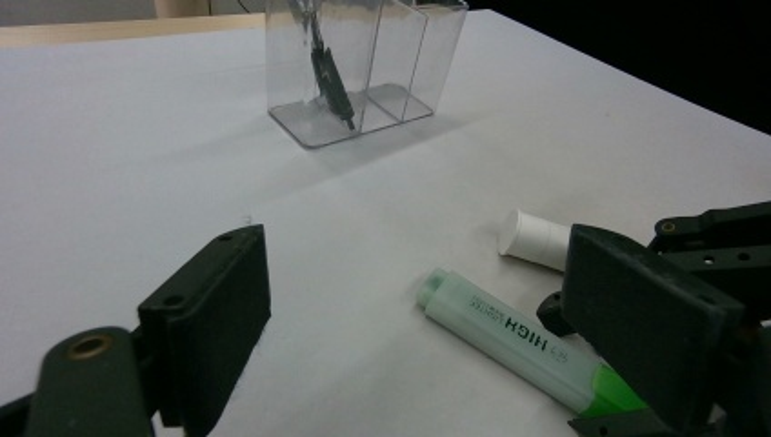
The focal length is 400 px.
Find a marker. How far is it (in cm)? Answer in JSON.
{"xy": [560, 368], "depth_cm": 16.1}
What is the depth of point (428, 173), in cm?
26.8
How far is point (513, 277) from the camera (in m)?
0.212
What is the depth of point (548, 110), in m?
0.381
